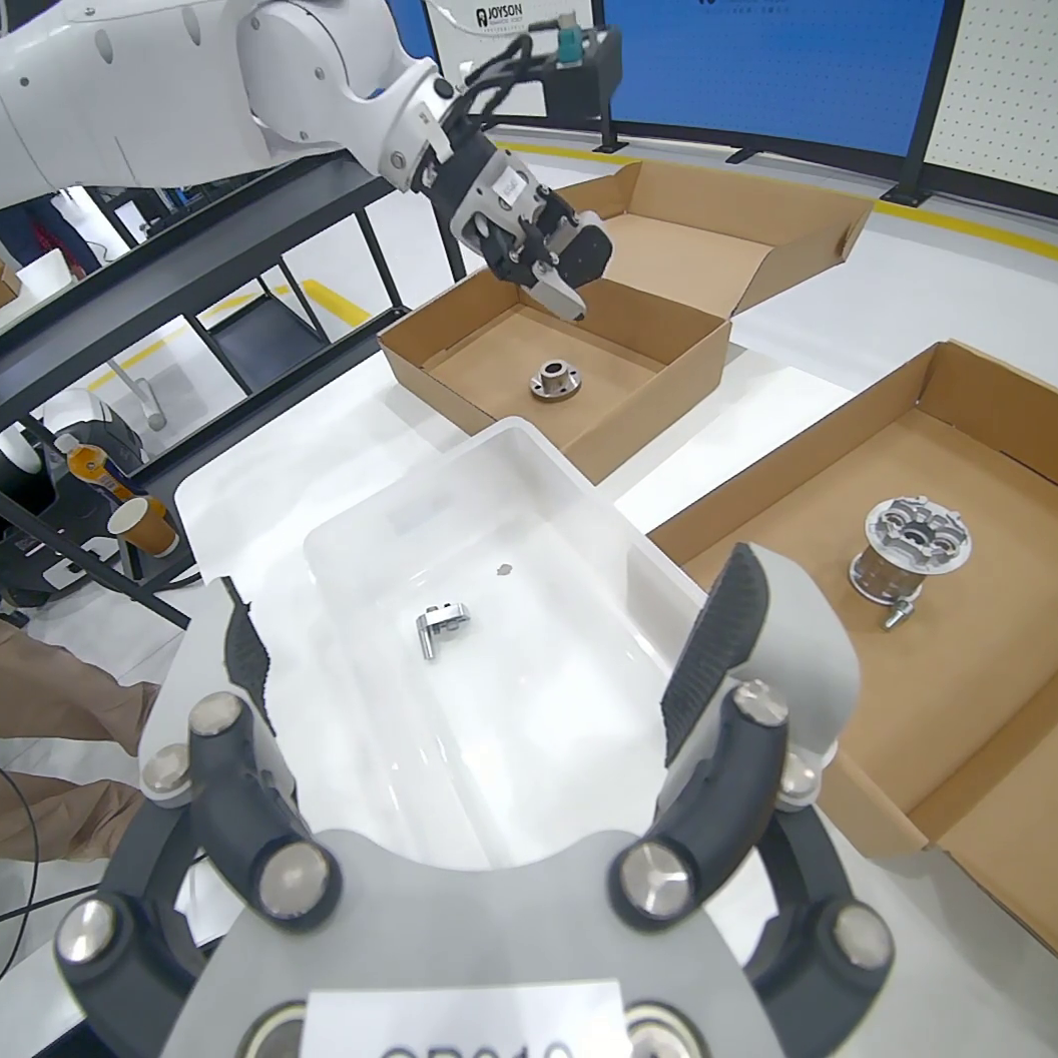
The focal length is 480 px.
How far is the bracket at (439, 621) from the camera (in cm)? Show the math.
Actual size ≈ 4.2 cm
Endpoints: (420, 643), (456, 603)
Size in pixels = √((456 - 420)² + (643 - 603)²) = 54 px
Distance from the camera = focal length × actual size / size in pixels = 480 × 4.2 / 54 = 37.3 cm
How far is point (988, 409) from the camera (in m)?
0.352
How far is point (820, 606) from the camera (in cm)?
8.0
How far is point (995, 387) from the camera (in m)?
0.339
